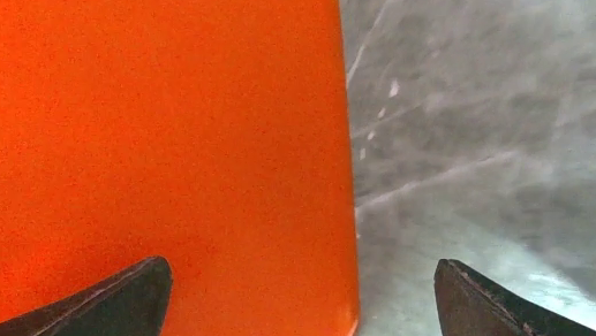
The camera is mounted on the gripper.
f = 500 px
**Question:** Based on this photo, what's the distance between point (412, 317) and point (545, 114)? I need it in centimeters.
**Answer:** 9.3 cm

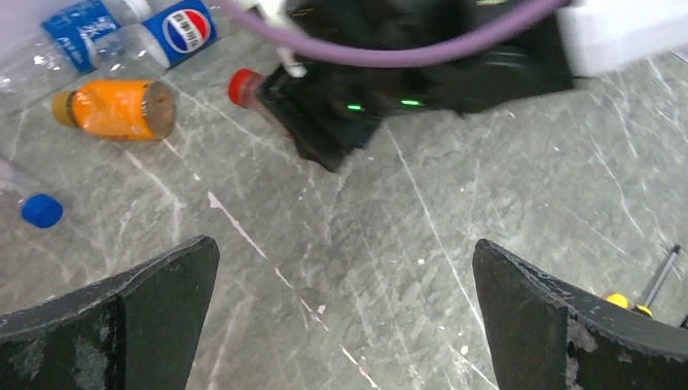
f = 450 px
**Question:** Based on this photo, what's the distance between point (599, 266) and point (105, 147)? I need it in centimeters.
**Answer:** 55.7 cm

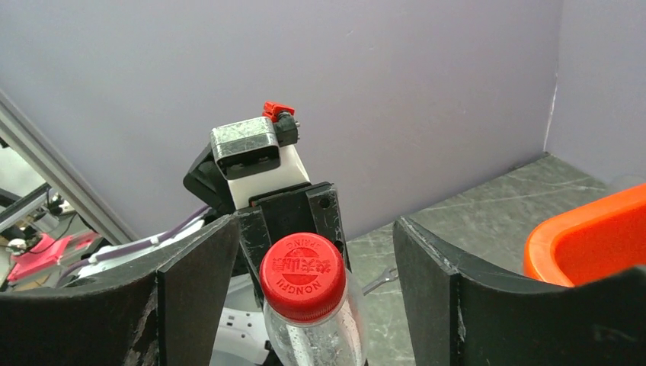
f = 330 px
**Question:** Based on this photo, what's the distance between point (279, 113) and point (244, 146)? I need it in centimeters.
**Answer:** 3.5 cm

